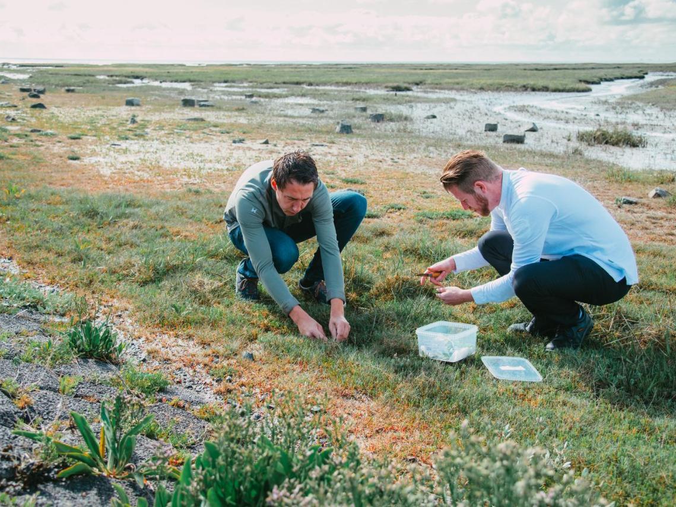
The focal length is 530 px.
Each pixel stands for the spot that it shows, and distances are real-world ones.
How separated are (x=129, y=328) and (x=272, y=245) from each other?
51.7 inches

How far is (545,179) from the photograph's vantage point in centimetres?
377

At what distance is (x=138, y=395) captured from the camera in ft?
10.2

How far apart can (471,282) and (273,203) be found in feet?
7.24

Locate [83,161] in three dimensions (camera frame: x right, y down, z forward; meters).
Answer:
(-5.55, -2.02, 11.63)

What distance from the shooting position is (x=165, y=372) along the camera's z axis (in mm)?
3635

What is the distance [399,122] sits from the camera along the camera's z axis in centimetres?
2233

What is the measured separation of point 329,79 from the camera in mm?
55873

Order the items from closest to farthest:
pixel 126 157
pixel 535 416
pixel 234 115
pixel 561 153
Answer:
1. pixel 535 416
2. pixel 126 157
3. pixel 561 153
4. pixel 234 115

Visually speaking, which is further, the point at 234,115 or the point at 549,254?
the point at 234,115

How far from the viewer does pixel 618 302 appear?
4801 millimetres

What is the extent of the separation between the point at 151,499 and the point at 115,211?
561 centimetres

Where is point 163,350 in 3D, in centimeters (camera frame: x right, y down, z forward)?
(-129, 72, 394)

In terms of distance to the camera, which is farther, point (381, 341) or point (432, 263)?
point (432, 263)

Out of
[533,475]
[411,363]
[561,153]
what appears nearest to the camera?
[533,475]

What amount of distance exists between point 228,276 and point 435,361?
7.71ft

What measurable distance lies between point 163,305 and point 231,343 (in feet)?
2.89

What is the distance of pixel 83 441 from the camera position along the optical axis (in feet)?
8.07

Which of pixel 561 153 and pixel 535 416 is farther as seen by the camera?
pixel 561 153

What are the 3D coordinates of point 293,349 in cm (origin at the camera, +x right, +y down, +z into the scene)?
(-33, 71, 394)

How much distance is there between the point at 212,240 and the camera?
622 cm

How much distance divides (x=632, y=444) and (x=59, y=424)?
117 inches

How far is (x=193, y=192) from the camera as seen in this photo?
9246 millimetres
